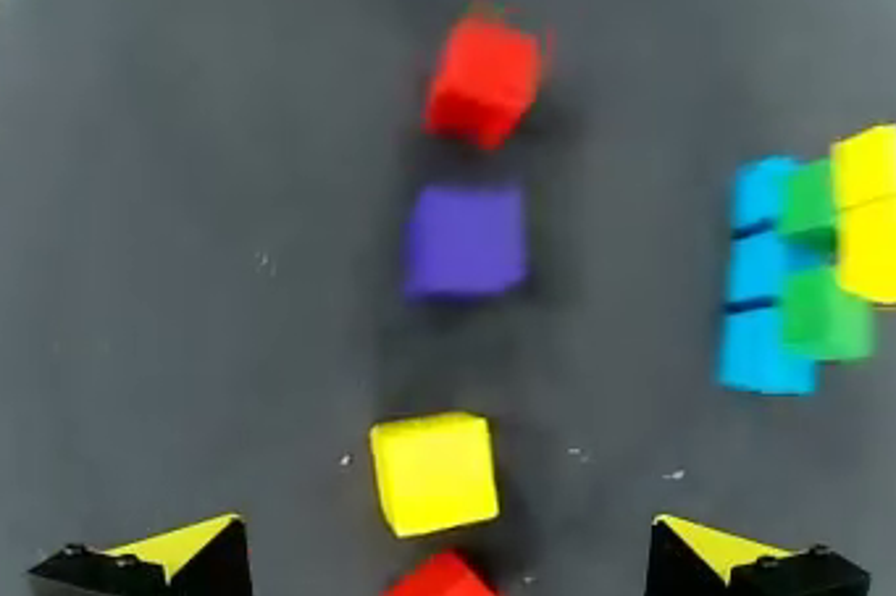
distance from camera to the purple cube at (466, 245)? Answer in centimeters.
15.8
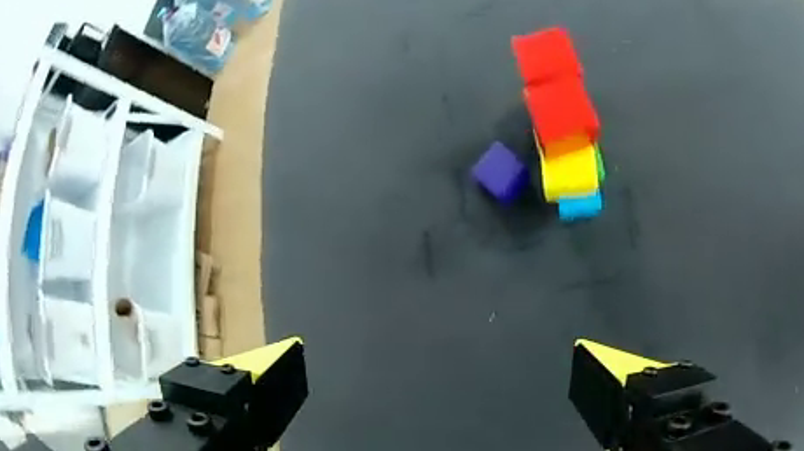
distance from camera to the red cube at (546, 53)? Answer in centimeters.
17.2
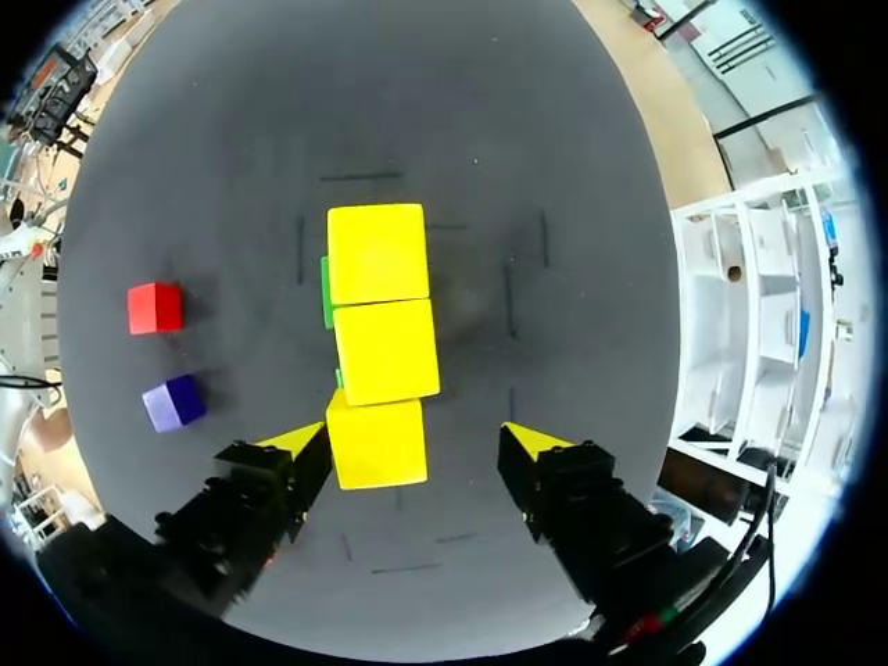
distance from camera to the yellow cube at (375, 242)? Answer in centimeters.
8.3
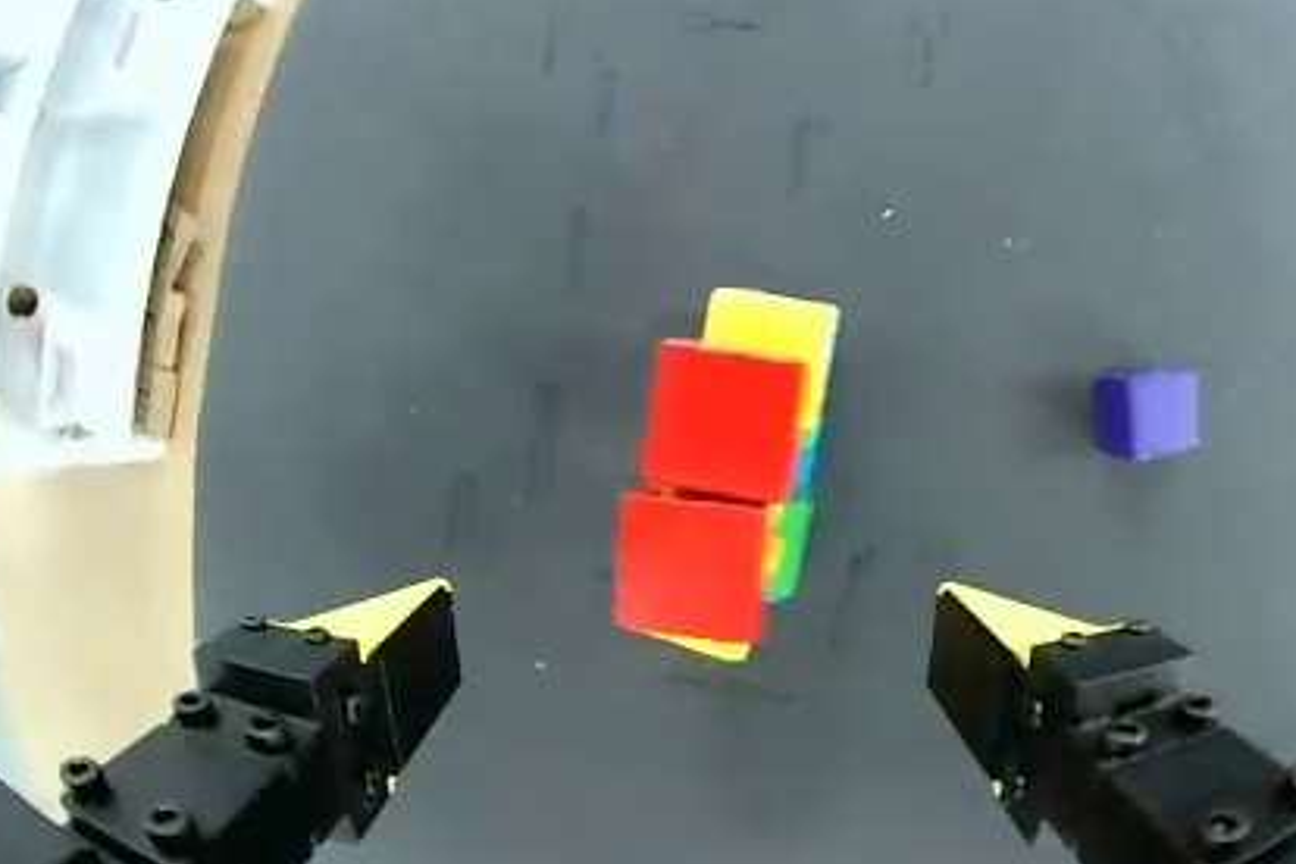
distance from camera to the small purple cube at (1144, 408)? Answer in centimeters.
19.3
